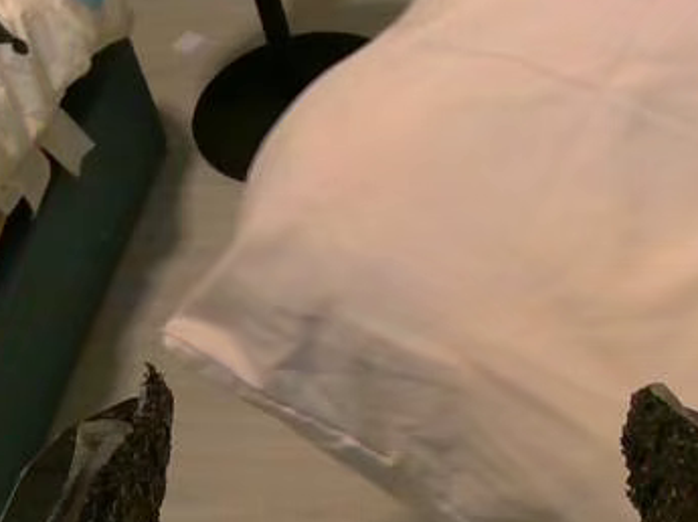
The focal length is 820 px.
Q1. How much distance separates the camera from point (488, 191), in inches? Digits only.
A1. 12.3

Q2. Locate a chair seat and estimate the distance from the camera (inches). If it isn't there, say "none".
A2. none

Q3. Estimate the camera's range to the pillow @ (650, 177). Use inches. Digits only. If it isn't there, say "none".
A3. 11.7

